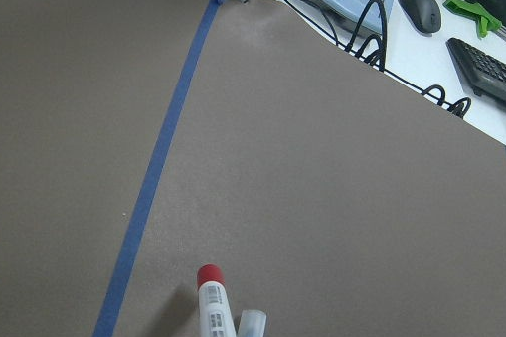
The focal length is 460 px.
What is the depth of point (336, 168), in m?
0.398
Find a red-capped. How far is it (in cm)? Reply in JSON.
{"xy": [209, 273], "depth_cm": 25.1}
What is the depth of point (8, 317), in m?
0.227
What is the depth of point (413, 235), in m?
0.395
